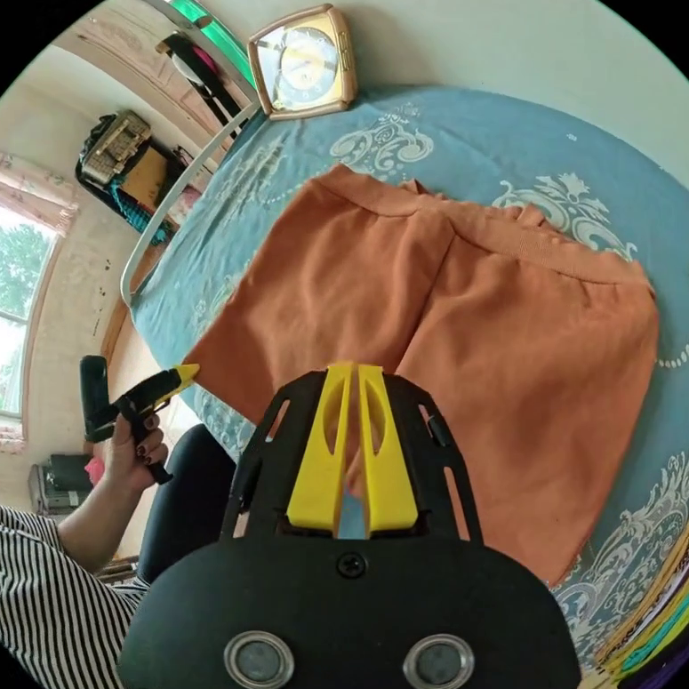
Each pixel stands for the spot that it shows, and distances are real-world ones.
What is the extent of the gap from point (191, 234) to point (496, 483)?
862 millimetres

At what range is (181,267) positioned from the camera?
585mm

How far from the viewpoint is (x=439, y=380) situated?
0.217m

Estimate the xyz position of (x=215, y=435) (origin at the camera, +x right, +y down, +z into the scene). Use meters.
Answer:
(-0.221, 0.149, 0.372)

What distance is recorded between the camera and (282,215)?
364mm

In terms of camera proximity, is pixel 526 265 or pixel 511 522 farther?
pixel 526 265

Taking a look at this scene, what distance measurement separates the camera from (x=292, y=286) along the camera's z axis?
35.5 cm

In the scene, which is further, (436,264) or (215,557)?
(436,264)

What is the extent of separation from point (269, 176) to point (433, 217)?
0.473 m

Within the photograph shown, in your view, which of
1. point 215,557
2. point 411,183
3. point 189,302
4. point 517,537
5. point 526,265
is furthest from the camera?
point 189,302

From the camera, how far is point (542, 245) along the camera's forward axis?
23.3 centimetres

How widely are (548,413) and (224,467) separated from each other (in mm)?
458

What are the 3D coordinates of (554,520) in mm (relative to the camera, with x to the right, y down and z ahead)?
(210, 167, 151)

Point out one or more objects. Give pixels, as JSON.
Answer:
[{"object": "blue bedspread", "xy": [633, 171]}]

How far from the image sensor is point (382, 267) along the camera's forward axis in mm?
301

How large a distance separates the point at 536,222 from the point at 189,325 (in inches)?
25.31

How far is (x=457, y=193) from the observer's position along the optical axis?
1.069ft

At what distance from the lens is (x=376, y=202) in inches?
13.26
